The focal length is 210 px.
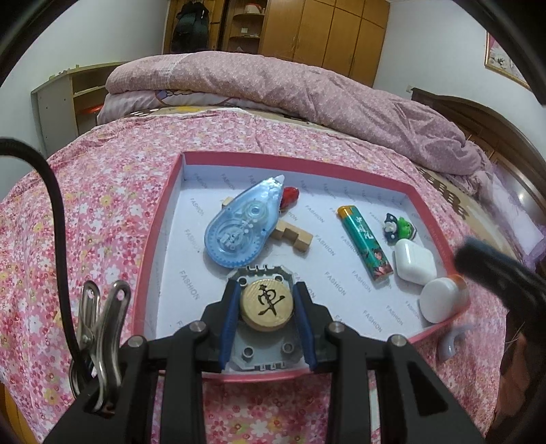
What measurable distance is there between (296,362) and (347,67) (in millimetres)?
3195

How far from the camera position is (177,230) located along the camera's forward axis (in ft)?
0.506

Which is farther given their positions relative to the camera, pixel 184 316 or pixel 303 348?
pixel 184 316

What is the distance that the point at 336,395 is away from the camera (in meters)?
0.047

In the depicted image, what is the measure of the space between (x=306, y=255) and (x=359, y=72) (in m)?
3.198

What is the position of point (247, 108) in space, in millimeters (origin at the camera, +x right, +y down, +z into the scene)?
(-54, -400, 585)

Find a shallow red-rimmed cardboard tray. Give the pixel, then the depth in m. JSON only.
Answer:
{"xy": [157, 238], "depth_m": 0.126}

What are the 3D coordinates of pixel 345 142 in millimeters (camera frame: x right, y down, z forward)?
(194, -217, 440)

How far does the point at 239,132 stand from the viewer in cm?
32.4

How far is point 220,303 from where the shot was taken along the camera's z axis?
9.7 cm

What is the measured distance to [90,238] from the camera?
0.434 ft

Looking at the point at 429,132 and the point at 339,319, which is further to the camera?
the point at 429,132

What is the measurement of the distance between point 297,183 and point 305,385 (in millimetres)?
180

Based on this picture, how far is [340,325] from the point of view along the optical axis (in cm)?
7.7

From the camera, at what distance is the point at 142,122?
13.41 inches

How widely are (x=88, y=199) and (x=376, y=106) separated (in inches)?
31.46

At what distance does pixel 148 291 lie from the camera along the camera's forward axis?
0.106 metres
